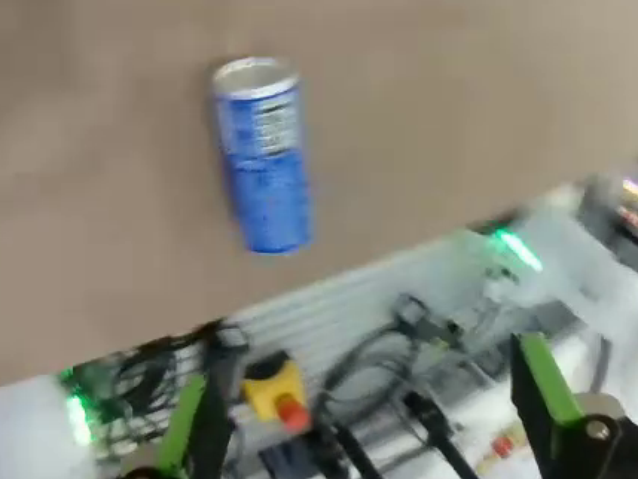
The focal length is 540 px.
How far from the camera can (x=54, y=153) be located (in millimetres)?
279

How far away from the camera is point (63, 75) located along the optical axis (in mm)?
256

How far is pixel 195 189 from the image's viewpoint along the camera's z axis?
35.0 cm

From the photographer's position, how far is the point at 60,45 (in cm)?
24.6

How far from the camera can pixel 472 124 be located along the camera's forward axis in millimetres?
445

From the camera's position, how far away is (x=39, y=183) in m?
0.284

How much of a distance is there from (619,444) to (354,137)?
12.57 inches

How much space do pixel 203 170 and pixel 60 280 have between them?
0.121 metres

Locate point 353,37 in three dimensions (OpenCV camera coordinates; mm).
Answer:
(22, -132, 337)

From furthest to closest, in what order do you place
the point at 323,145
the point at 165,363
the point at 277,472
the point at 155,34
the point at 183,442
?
the point at 277,472
the point at 165,363
the point at 323,145
the point at 155,34
the point at 183,442

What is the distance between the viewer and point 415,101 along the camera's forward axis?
0.399 metres

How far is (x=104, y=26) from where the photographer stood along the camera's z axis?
0.255m

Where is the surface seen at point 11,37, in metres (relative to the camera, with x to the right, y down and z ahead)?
(-0.155, -0.098, 0.227)

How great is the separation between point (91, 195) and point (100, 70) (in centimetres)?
8.0

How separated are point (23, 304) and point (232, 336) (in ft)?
1.075

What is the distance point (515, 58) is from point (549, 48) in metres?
0.046

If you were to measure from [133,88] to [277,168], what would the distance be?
0.102 meters

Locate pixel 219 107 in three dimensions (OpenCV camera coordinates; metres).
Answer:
(-0.061, -0.079, 0.317)

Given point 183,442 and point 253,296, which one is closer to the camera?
point 183,442

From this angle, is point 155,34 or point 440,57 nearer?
point 155,34

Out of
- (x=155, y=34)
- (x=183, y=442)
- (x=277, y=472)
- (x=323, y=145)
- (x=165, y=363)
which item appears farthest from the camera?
(x=277, y=472)

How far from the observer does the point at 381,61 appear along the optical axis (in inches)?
14.20
